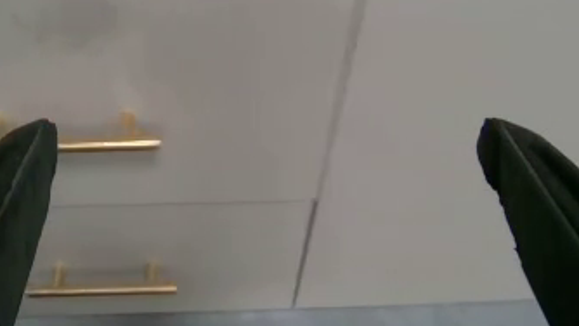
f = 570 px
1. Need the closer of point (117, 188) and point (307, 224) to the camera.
Point (117, 188).
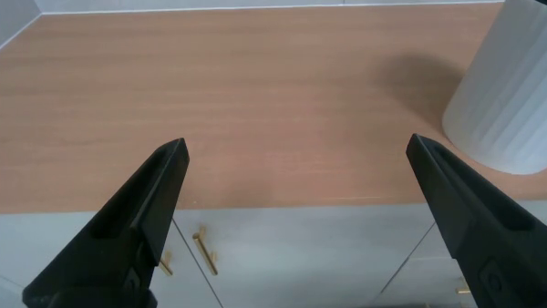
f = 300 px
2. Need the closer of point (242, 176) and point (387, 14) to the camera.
Point (242, 176).
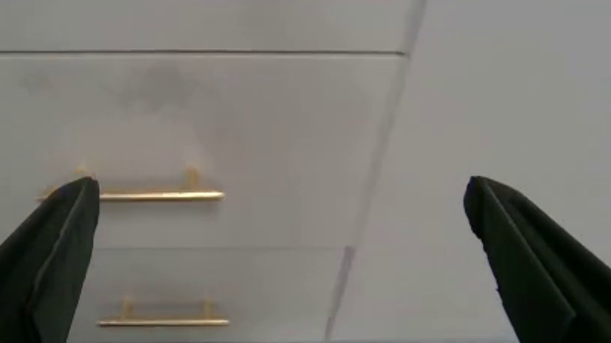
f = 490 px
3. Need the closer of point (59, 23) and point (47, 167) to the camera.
Point (59, 23).
